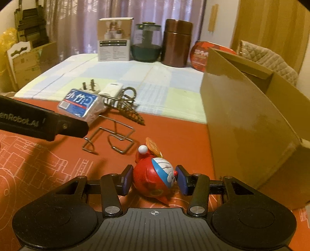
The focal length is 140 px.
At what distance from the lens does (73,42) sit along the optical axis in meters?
1.225

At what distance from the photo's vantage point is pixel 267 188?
8.5 centimetres

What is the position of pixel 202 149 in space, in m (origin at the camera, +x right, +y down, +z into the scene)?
(0.076, 0.025, 0.223)

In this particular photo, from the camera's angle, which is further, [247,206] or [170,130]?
[170,130]

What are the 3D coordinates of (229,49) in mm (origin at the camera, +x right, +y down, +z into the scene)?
(281, -319, 426)

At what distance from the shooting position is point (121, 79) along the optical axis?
384 millimetres

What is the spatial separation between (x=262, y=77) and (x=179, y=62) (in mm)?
315

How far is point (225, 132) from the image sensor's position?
0.170 meters

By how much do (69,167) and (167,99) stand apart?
242mm

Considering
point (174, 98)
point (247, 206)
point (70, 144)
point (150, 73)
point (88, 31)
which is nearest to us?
point (247, 206)

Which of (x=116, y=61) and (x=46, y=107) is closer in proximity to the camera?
(x=46, y=107)

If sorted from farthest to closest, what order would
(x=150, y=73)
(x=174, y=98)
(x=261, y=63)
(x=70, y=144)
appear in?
(x=261, y=63)
(x=150, y=73)
(x=174, y=98)
(x=70, y=144)

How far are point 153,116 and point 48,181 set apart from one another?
0.691 ft

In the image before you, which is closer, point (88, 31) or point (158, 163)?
point (158, 163)

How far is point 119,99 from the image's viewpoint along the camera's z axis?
0.836 ft

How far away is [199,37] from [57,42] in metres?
1.605

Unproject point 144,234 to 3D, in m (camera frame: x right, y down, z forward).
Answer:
(-0.004, 0.037, 0.044)

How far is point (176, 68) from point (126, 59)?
7.95 inches

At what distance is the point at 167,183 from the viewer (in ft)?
0.394

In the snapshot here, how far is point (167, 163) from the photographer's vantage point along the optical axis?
13.0 centimetres

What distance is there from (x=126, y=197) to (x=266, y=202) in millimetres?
141

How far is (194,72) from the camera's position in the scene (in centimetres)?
49.5

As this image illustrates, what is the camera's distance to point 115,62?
0.503m
